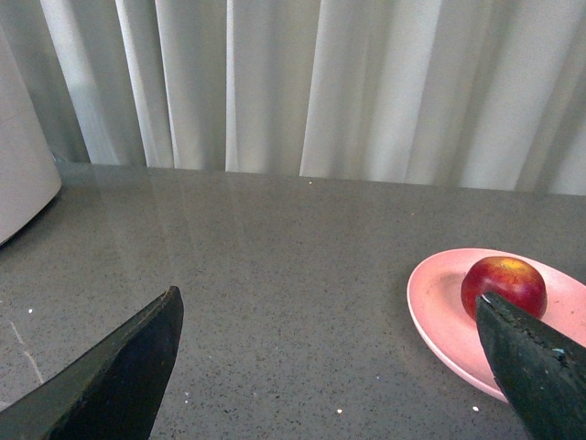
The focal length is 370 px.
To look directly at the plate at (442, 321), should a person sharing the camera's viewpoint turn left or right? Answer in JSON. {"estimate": "right"}
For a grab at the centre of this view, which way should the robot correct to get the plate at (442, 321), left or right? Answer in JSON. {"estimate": "right"}
